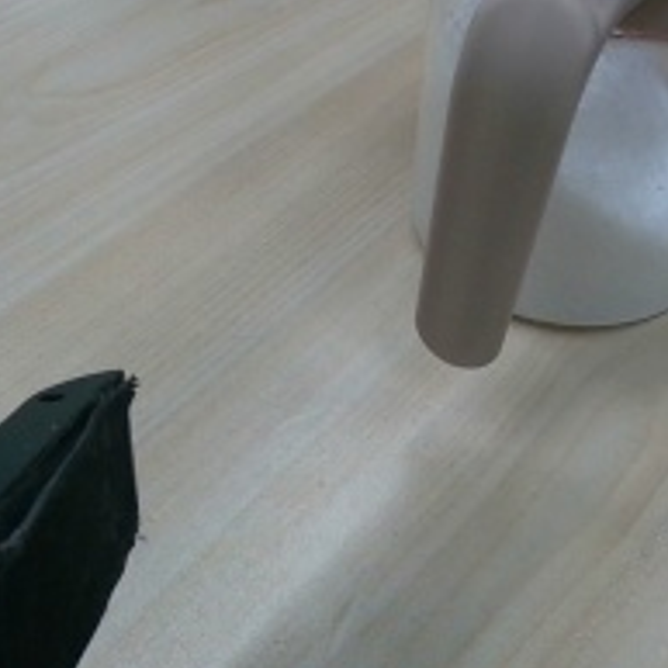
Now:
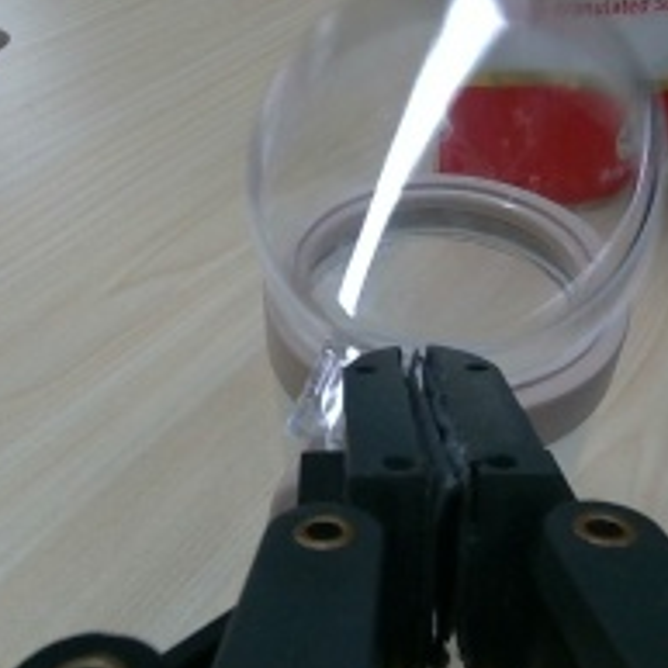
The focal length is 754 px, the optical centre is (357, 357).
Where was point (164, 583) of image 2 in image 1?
[266, 274]
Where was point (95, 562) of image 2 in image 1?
[188, 249]
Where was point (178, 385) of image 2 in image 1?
[278, 93]
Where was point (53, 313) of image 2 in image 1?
[136, 18]
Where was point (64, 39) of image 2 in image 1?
out of view
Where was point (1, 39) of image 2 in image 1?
out of view
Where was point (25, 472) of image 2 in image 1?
[108, 162]
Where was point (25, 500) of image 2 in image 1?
[109, 187]
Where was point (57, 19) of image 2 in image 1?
out of view
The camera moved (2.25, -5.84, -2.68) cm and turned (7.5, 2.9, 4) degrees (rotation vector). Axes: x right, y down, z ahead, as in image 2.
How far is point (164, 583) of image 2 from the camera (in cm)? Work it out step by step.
In image 1: (266, 274)
Lens distortion: small
Without the rotation = (266, 274) rotated by (-7.5, -2.9, -4) degrees = (225, 381)
Parallax in y = 381 − 583 = -202 px
Pixels from centre = 381 − 357 = 24 px
Depth = (focal length × move down − pixels from centre × move ahead) ÷ parallax = (754 × (-5.84) − 24 × (-2.68)) ÷ (-202) = (-4403.36 − (-64.32)) ÷ (-202) = -4339.04 ÷ (-202) = 21.5 cm
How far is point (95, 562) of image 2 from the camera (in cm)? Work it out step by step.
In image 1: (188, 249)
Lens distortion: small
Without the rotation = (188, 249) rotated by (-7.5, -2.9, -4) degrees = (145, 361)
Parallax in y = 361 − 562 = -201 px
Pixels from centre = 361 − 357 = 4 px
Depth = (focal length × move down − pixels from centre × move ahead) ÷ parallax = (754 × (-5.84) − 4 × (-2.68)) ÷ (-201) = (-4403.36 − (-10.72)) ÷ (-201) = -4392.64 ÷ (-201) = 21.9 cm
